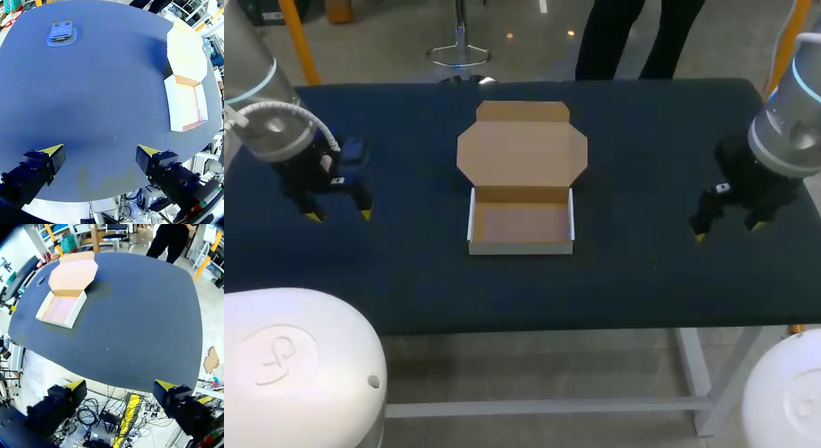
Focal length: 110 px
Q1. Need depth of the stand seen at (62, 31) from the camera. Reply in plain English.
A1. It's about 183 mm away.

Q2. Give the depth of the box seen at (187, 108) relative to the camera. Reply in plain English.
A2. Depth: 281 mm.

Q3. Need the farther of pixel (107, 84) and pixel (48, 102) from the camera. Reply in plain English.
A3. That would be pixel (107, 84).

